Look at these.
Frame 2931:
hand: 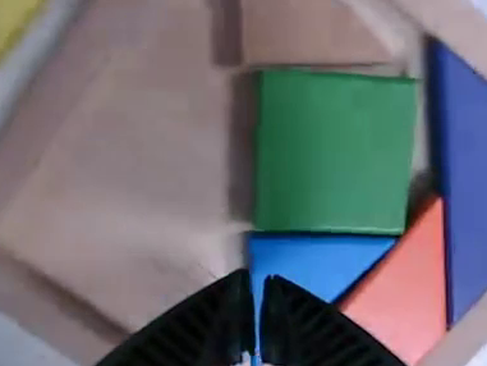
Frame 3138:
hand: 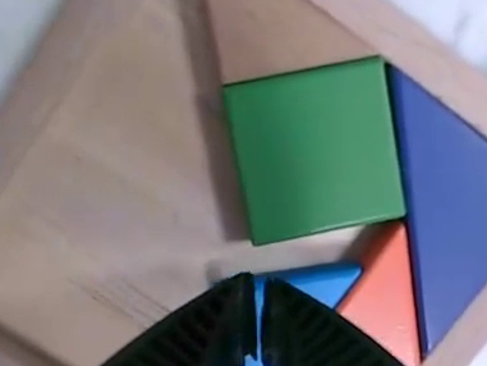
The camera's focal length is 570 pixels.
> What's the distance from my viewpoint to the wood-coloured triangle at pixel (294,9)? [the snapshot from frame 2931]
13.0 centimetres
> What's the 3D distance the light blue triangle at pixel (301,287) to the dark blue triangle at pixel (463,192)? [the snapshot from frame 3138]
4.2 centimetres
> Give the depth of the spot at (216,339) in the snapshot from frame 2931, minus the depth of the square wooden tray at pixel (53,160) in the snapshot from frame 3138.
-2.4 centimetres
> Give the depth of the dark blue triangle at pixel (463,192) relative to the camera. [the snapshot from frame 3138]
12.4 centimetres
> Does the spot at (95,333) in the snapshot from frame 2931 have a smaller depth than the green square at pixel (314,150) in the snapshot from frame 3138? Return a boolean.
false
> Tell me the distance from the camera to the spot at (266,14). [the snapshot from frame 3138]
12.6 centimetres
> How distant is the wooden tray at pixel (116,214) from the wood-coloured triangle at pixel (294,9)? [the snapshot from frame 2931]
6.3 centimetres
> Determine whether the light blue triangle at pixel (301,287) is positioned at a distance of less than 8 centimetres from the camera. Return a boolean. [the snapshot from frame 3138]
false
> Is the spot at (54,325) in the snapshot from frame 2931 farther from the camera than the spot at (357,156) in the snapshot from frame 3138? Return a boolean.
true
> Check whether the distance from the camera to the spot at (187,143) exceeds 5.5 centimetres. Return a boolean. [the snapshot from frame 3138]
true
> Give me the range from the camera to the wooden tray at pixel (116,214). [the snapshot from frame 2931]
14.1 centimetres
